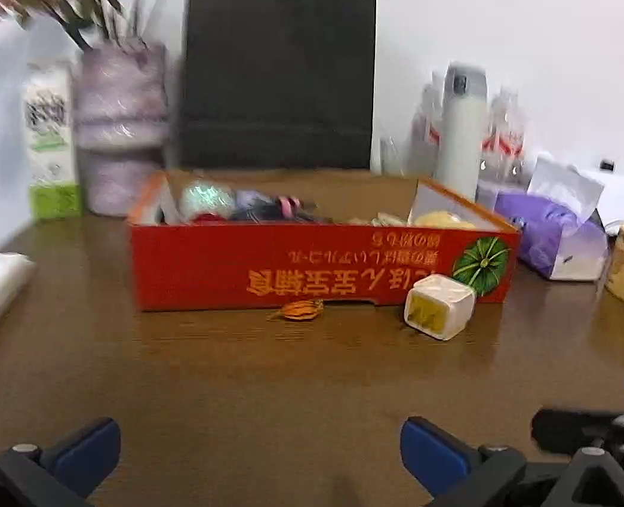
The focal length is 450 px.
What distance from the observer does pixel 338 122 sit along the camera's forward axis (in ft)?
1.890

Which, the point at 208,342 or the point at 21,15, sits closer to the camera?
the point at 208,342

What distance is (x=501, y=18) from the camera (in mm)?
652

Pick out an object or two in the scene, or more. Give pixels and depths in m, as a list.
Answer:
- red cardboard box (326, 270): 0.338 m
- white cube-shaped plug (438, 309): 0.313 m

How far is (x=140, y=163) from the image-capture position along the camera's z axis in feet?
1.840

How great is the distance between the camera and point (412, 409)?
0.242 m

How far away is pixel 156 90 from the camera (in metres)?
0.537

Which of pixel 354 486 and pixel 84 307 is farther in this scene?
pixel 84 307

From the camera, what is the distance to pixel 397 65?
0.666 meters

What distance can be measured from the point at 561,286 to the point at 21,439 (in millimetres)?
509

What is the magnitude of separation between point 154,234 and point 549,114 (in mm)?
748

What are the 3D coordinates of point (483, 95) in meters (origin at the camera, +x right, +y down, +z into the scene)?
(0.243, -0.226, 0.568)

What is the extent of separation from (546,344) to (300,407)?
0.216 meters

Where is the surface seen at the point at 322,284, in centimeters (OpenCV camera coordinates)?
(0.8, 2.4, 34.3)

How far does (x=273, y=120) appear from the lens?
56.7 centimetres

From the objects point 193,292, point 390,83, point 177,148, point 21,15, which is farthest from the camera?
point 390,83

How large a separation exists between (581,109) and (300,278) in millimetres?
741

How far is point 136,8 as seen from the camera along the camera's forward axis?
469mm
